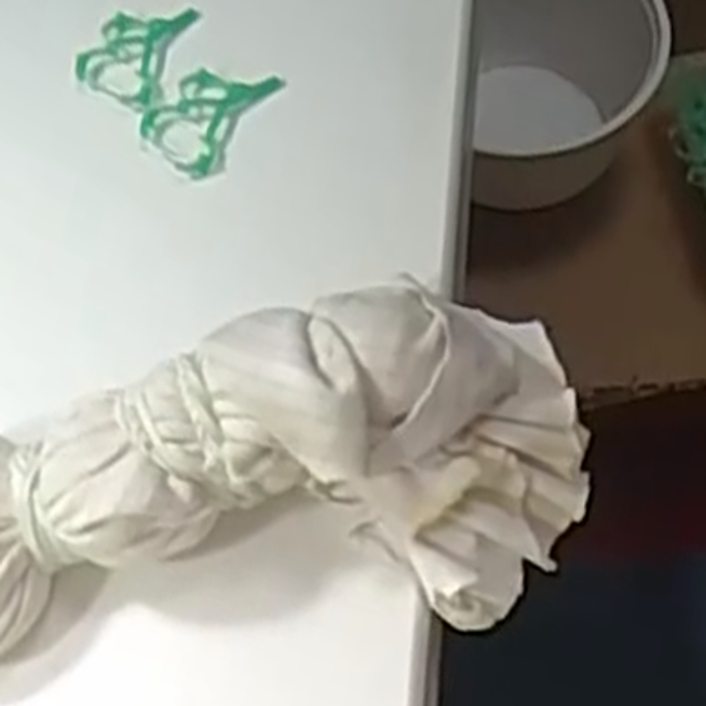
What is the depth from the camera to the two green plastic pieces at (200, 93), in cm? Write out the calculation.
Edges: (77, 53), (222, 170)
Real size parallel to the image plane ≈ 5.3 cm
Size in pixels = √((222 − 77)² + (170 − 53)²) = 186 px
Focal length ≈ 1350 px
Distance from the camera = focal length × real size ÷ size in pixels = 1350 × 5.3 ÷ 186 = 38.5 cm
